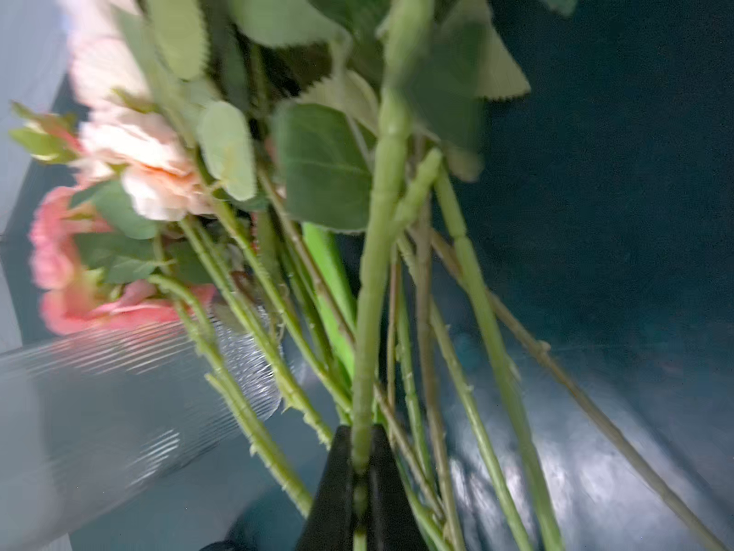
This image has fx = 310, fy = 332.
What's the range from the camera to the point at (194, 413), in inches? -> 6.3 in
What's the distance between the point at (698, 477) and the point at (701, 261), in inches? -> 2.6 in
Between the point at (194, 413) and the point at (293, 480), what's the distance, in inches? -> 2.4 in
